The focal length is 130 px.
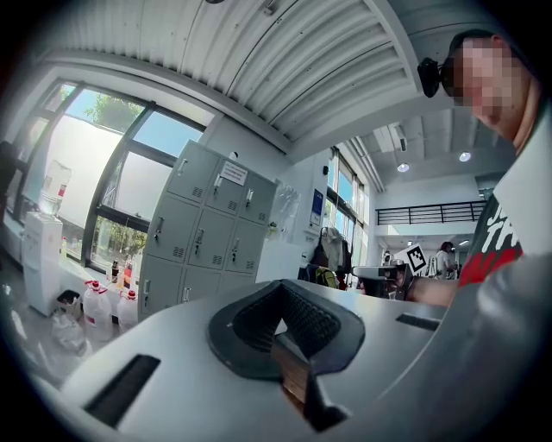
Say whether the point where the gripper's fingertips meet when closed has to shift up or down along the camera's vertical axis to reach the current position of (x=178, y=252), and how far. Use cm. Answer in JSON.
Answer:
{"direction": "down", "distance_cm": 18.1}

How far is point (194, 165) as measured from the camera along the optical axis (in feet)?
2.803

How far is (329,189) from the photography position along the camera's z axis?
3241mm

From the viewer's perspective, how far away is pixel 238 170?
1074mm

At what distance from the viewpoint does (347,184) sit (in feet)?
14.387

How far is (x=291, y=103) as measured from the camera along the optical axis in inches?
51.28

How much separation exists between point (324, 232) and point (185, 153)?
99.50 inches

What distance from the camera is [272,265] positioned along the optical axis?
3.923ft

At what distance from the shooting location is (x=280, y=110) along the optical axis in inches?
56.99

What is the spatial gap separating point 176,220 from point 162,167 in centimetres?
107.0

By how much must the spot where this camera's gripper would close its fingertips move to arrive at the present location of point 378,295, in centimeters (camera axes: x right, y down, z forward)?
(25.4, 14.5, 14.7)

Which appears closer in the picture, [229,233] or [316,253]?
[229,233]

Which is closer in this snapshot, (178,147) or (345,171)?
(178,147)

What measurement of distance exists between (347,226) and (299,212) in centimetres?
259.1

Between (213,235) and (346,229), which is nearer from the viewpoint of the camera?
(213,235)

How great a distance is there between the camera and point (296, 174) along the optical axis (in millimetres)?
2167

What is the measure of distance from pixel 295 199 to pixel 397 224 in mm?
6157

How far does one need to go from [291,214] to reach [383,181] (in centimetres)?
672.8

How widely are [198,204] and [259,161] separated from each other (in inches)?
45.00

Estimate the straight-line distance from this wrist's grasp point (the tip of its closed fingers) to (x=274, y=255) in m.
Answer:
1.146

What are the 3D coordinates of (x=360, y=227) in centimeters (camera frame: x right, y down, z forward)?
(342.8, 35.0, 476.4)

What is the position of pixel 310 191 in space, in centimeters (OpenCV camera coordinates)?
(64.9, -52.3, 239.0)

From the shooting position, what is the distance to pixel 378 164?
15.062ft

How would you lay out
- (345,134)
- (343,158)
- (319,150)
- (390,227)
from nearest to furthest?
1. (345,134)
2. (319,150)
3. (343,158)
4. (390,227)

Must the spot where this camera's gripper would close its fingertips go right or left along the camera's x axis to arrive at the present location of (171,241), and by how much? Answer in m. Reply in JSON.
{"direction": "left", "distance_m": 0.727}

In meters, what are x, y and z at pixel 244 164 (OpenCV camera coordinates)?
(-0.412, -0.702, 1.584)

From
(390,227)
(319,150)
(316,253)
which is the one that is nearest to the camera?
(319,150)
